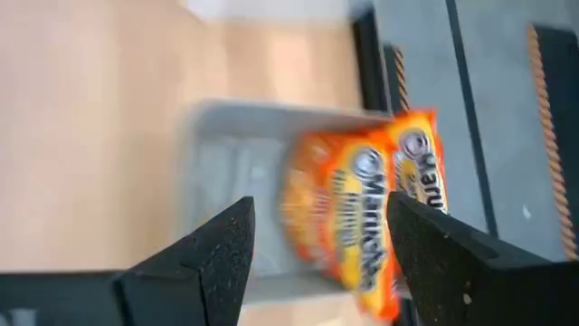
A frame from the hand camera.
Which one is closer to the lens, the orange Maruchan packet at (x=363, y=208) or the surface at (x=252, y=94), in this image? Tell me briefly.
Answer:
It's the orange Maruchan packet at (x=363, y=208).
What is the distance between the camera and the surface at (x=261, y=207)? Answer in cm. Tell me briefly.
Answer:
I'd estimate 27.0 cm.
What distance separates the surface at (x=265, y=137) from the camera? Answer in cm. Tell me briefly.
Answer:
Roughly 27.6 cm.
